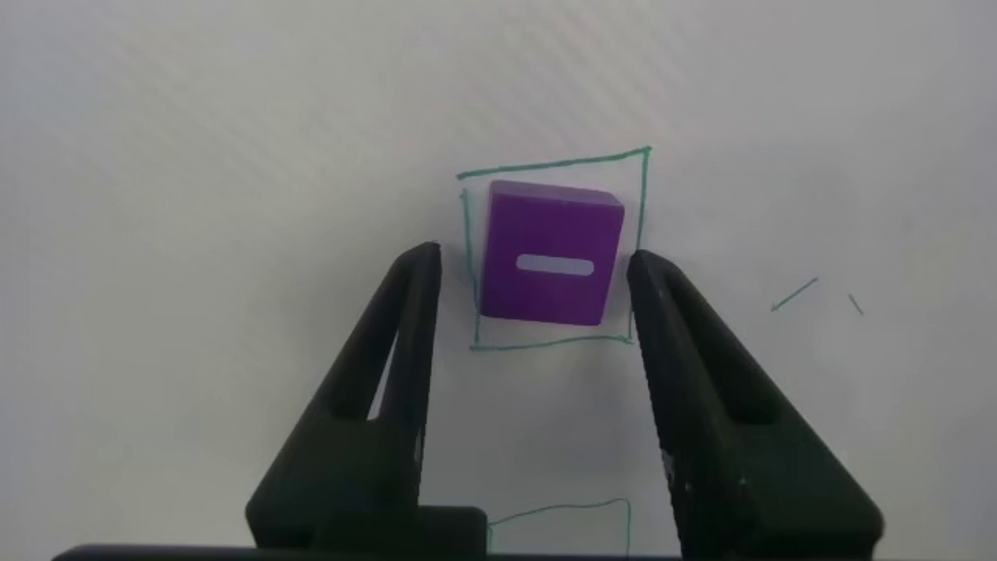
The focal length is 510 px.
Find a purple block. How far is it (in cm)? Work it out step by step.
Position in the image: (552, 220)
Edge pixels: (545, 322), (558, 187)
Size in the image = √((558 − 545)² + (322 − 187)²) = 136 px
True size ≈ 3.2 cm
Distance = focal length × true size ÷ size in the image = 510 × 3.2 ÷ 136 = 12.0 cm
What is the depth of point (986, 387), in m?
0.155
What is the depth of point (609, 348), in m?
0.143
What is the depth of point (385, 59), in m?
0.112
